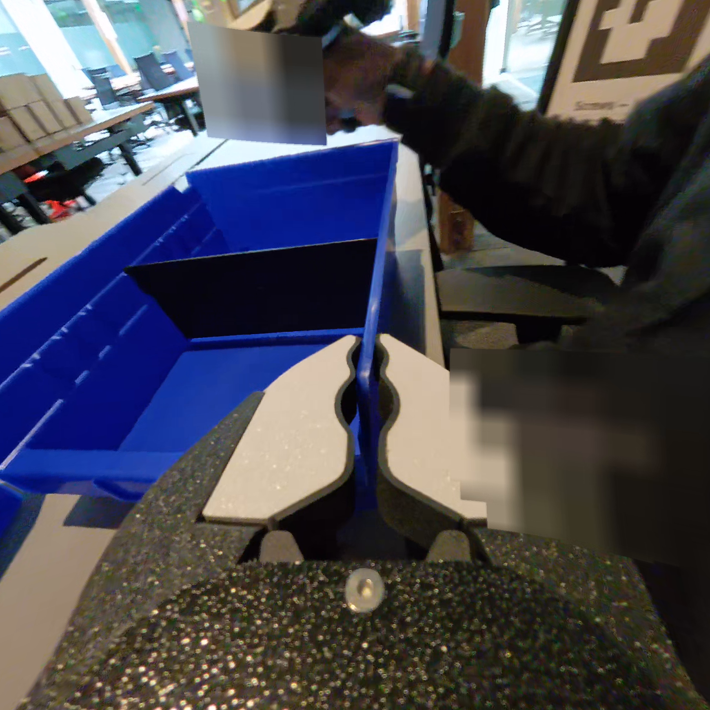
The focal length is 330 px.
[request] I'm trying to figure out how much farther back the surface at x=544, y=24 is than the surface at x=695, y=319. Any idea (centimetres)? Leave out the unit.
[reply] 349.8
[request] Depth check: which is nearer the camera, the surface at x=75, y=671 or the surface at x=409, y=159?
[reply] surface at x=75, y=671
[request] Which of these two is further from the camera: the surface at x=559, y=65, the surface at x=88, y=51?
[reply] surface at x=88, y=51
